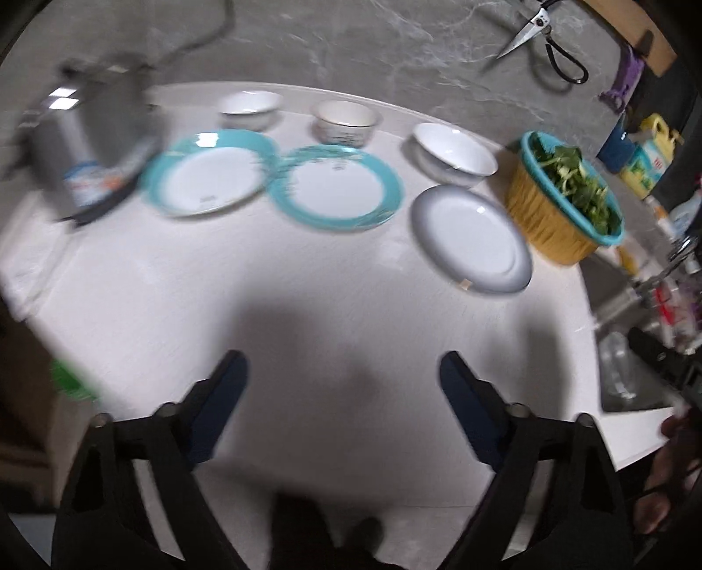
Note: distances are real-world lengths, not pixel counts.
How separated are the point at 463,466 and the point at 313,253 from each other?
26.8cm

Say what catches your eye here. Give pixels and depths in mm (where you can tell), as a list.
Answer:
- patterned bowl (345, 122)
- teal-rimmed plate (205, 177): 315 mm
- larger white bowl (454, 151): 424 mm
- small white bowl (249, 107): 385 mm
- grey-rimmed plate (472, 236): 343 mm
- metal pot (83, 145)

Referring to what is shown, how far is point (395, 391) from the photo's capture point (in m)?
0.228

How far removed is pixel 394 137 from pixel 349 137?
0.143m

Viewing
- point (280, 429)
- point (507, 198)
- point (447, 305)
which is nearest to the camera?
point (280, 429)

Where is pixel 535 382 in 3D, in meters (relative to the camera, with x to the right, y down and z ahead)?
(0.223, 0.115, 0.250)

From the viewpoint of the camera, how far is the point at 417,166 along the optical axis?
40.4 centimetres

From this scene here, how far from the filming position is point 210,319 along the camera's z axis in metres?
0.230

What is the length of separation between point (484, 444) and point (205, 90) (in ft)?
2.157

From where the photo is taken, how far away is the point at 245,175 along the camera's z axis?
12.88 inches

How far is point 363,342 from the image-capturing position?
248mm

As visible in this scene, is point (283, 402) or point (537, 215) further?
point (537, 215)

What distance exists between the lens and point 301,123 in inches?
16.53

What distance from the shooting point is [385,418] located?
214 mm

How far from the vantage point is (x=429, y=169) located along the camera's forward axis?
1.271 feet

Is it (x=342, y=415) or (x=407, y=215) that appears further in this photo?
(x=407, y=215)

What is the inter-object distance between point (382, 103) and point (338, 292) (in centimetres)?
37.3

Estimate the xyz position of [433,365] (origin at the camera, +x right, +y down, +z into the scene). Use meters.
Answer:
(0.084, 0.077, 0.247)
